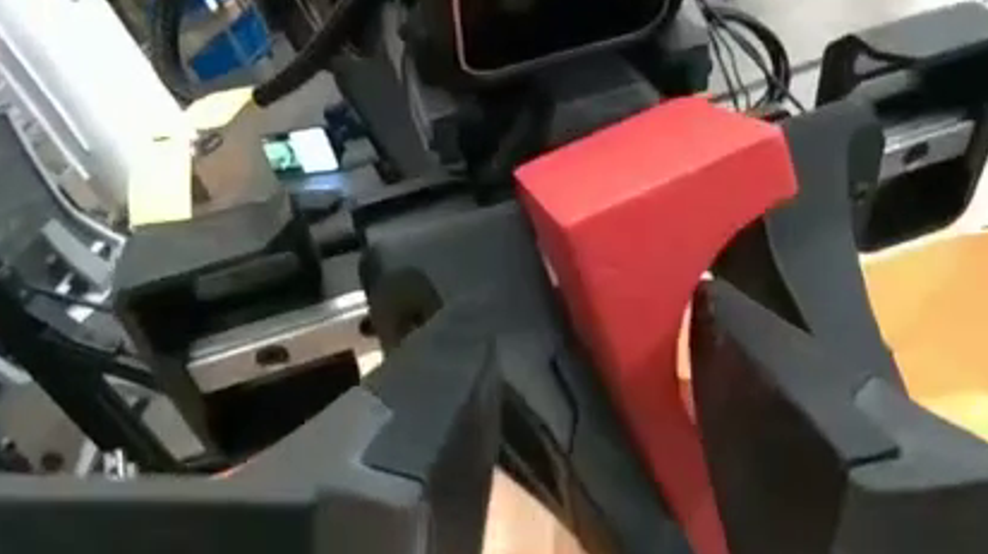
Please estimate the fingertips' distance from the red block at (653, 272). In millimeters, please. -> Approx. 12 mm.
